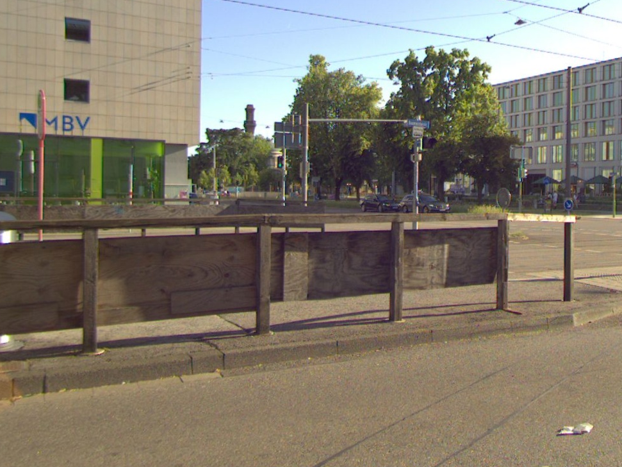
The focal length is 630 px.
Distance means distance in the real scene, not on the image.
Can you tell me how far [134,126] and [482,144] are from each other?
33.6 m

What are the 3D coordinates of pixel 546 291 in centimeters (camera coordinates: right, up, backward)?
(313, -75, -810)

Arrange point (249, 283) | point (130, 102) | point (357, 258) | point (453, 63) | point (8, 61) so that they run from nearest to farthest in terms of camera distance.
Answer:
1. point (249, 283)
2. point (357, 258)
3. point (8, 61)
4. point (130, 102)
5. point (453, 63)

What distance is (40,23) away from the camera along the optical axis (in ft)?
119

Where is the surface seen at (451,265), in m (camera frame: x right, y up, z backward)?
(1.55, -0.34, -6.80)

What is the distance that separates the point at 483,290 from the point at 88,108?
33881 millimetres

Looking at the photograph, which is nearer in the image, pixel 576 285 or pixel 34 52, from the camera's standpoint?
pixel 576 285

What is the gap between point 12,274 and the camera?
5.17 meters

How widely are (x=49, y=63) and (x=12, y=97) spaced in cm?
261

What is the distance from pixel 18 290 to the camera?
5177mm

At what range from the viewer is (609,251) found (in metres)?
14.1

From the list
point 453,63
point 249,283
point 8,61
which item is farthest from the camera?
point 453,63

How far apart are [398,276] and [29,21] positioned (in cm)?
3570

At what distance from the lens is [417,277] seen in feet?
21.6

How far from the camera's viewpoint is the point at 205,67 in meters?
37.9

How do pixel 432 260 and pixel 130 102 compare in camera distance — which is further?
pixel 130 102

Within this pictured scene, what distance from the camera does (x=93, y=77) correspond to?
3760 cm

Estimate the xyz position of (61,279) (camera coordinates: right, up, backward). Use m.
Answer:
(-1.93, -0.33, -5.28)

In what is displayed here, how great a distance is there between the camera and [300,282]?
609cm

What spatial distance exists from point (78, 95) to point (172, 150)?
5.93m

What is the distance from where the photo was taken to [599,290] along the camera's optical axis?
8.29 meters

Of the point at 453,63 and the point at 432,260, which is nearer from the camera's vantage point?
the point at 432,260

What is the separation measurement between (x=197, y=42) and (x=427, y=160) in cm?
3247
